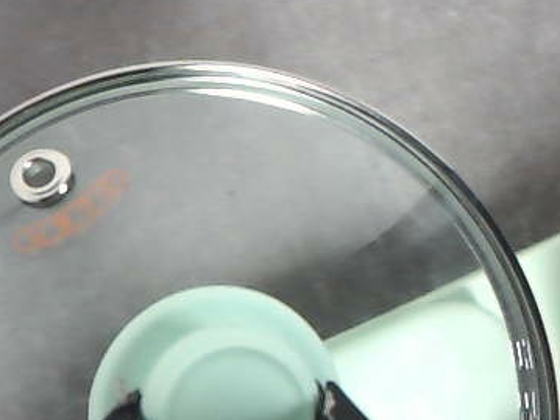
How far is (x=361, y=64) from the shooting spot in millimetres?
387

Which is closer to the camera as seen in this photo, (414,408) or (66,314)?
(414,408)

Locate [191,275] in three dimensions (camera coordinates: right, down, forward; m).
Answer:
(-0.044, 0.033, 0.348)

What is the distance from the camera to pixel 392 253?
0.363 m

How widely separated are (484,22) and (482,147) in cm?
7.1

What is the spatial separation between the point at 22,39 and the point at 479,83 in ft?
0.797

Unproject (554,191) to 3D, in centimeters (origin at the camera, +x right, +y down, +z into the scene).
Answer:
(14.5, -1.0, 38.8)

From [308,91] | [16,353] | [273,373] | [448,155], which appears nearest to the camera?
[273,373]

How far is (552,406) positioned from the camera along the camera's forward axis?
0.160 meters

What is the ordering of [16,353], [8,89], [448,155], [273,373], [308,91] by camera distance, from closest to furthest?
[273,373] → [308,91] → [16,353] → [8,89] → [448,155]

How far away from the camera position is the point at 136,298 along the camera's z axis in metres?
0.343

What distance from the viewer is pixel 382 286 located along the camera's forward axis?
35.9 cm

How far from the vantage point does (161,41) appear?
0.375 meters

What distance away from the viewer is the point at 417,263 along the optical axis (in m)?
0.362

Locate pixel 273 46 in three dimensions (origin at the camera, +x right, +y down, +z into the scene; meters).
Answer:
(-0.004, -0.087, 0.383)

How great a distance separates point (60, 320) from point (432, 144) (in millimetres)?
213

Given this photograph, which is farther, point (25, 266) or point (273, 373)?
point (25, 266)

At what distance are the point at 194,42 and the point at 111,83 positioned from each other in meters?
0.226

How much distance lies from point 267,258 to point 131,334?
23.2 centimetres

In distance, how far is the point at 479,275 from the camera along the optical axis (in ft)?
1.010

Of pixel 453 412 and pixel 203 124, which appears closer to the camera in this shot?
pixel 453 412

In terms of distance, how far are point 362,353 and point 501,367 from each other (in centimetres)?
5.3

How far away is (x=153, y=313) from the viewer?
0.404ft
